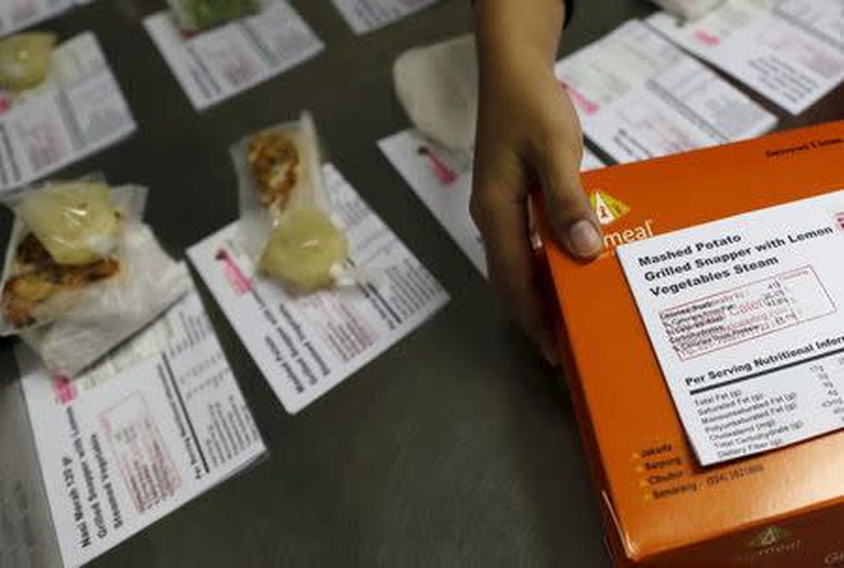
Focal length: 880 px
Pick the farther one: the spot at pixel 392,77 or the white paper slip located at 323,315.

the spot at pixel 392,77

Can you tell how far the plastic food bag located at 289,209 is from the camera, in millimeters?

about 538 mm

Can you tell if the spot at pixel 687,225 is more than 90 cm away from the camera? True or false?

false

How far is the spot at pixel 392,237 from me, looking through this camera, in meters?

about 0.538 m

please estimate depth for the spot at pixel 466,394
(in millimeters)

about 481 mm

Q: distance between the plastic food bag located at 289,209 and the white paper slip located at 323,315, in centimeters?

about 7.2 cm

